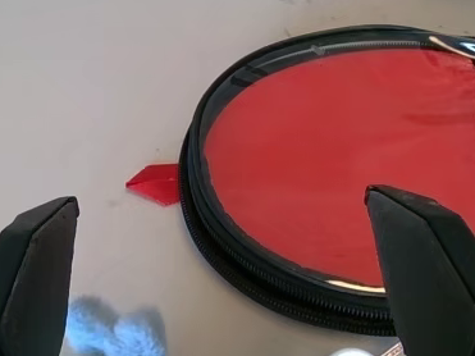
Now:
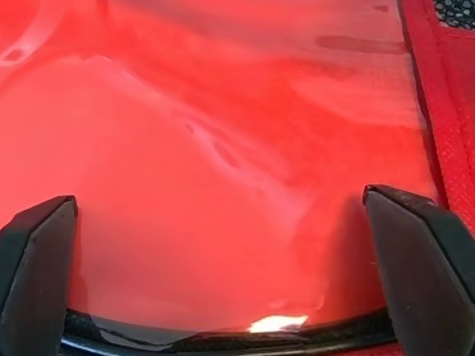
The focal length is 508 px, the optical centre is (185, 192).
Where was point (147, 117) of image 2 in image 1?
[338, 203]
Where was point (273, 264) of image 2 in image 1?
hidden
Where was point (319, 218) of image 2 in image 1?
hidden
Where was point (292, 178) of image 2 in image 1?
hidden
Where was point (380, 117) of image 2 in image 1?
out of view
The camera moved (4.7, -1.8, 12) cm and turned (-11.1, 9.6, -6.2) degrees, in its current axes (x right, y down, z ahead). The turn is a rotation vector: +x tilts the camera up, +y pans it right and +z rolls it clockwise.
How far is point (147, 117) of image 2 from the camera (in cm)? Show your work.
In image 1: (338, 203)
Lens distortion: small
Corrected for the turn = (338, 203) rotated by (11.1, -9.6, 6.2) degrees = (253, 117)
Parallax in x = 253 − 147 = 106 px
Pixels from centre = 253 − 185 = 68 px
Depth = (focal length × move right − pixels from centre × move ahead) / parallax = (508 × 4.7 − 68 × 12) / 106 = (2387.6 − 816) / 106 = 1571.6 / 106 = 14.8 cm
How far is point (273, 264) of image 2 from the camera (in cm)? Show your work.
In image 1: hidden, so can't triangulate
Estimated depth ≈ 12.4 cm
